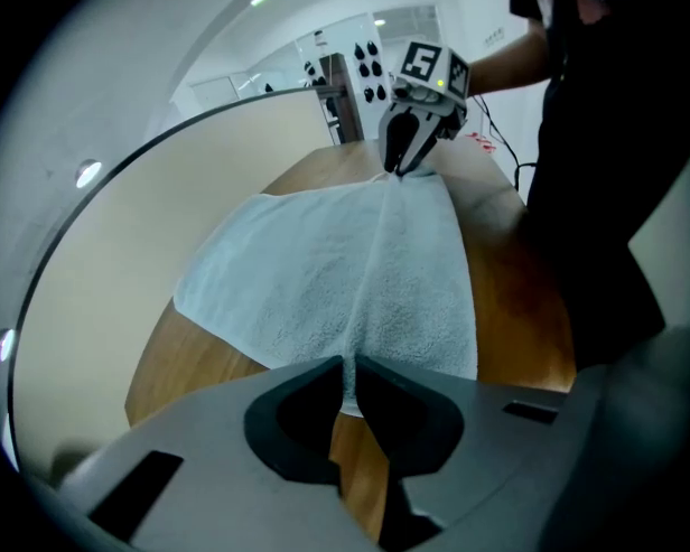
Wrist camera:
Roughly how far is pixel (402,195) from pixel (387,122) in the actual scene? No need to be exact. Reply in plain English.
A straight line from pixel (402,195) to pixel (387,122) would be 0.14 m long.
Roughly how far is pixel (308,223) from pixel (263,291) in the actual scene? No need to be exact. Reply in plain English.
A straight line from pixel (308,223) to pixel (263,291) would be 0.12 m long.
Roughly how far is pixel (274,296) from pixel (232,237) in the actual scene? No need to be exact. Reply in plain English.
A straight line from pixel (274,296) to pixel (232,237) would be 0.21 m long.
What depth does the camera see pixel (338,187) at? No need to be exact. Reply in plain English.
In this image, the depth of pixel (338,187) is roughly 0.30 m.
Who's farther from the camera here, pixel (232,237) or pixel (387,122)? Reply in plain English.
Looking at pixel (232,237) and pixel (387,122), the one further back is pixel (232,237).
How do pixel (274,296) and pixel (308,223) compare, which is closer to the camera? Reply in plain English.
In the depth comparison of pixel (274,296) and pixel (308,223), the closer one is pixel (274,296).
